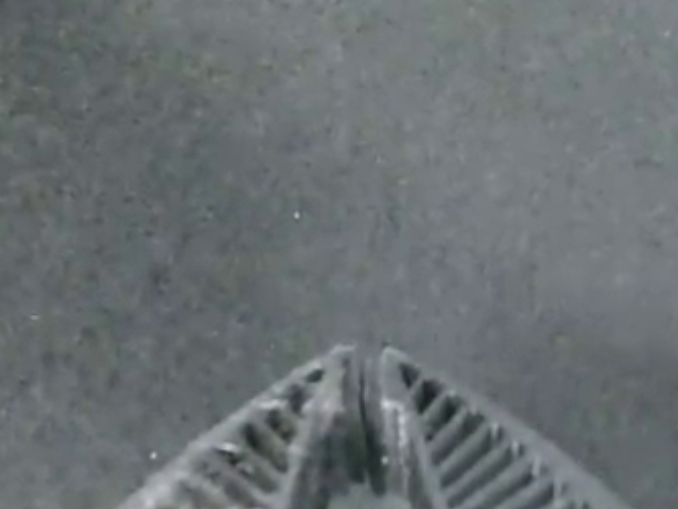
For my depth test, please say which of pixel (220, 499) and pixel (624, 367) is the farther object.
Pixel (624, 367)
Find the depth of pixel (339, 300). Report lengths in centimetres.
About 18.3cm
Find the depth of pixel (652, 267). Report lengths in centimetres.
About 18.5cm
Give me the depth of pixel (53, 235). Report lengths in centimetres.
About 18.7cm
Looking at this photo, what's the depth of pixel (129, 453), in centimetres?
About 17.6cm
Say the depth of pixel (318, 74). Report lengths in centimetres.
About 19.6cm
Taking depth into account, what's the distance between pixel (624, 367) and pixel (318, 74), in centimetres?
About 8.7cm
